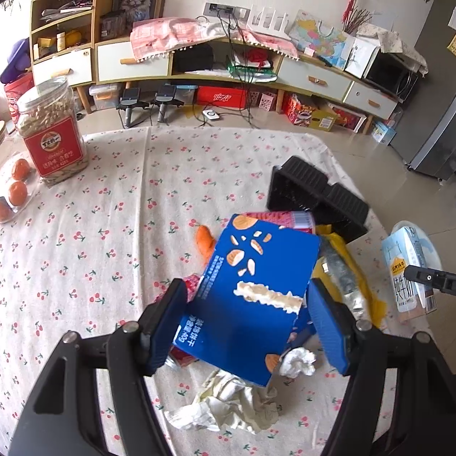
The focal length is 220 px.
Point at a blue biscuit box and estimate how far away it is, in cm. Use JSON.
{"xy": [241, 316], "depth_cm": 10.8}
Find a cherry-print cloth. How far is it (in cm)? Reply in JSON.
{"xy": [102, 241], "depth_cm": 22.5}
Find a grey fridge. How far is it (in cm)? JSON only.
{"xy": [428, 142], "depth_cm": 111.8}
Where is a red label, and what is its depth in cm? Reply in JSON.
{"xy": [66, 148], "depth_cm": 22.6}
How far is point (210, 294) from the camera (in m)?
0.114
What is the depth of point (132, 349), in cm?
6.2
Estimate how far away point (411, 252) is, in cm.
22.0
